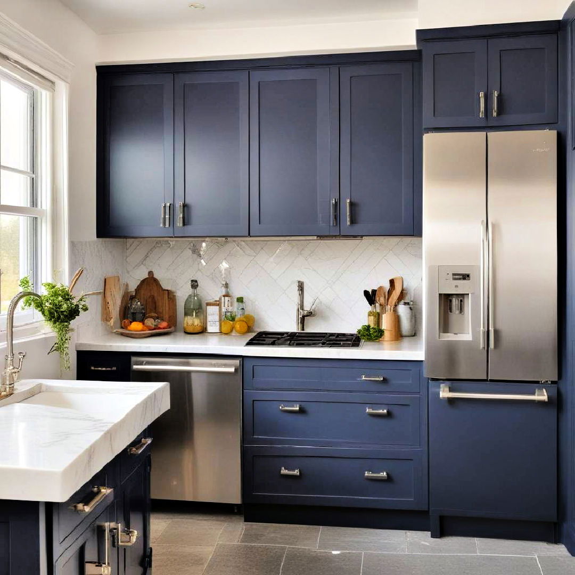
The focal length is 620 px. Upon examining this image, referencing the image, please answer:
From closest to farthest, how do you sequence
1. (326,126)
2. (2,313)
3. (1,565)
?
1. (1,565)
2. (2,313)
3. (326,126)

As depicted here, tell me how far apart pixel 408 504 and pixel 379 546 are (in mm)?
258

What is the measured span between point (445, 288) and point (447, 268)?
0.10 m

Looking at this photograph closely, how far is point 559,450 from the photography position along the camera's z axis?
9.76 feet

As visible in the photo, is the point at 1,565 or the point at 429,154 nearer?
the point at 1,565

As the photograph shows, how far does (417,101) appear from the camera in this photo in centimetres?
331

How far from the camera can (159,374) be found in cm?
334

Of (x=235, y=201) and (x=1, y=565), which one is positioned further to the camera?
(x=235, y=201)

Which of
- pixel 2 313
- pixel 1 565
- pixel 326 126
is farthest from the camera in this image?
pixel 326 126

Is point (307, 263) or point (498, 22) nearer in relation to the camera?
point (498, 22)

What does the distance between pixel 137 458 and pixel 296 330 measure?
1742 mm

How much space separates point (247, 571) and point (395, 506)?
2.73 ft

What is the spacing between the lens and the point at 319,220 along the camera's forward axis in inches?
135

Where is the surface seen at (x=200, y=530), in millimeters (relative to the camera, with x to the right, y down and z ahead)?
(-443, 1241, 3184)

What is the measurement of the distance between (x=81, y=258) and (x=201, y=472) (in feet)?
4.39

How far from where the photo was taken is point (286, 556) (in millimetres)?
2904

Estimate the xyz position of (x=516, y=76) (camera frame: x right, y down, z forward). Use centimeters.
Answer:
(110, -101, 299)

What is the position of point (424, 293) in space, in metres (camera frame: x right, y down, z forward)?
(0.67, 0.03, 3.03)

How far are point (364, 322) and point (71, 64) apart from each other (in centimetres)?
217

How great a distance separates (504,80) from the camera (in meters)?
3.01

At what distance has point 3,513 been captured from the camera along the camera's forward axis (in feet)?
5.12

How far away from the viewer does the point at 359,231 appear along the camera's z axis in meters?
3.40

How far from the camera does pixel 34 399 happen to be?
7.80ft
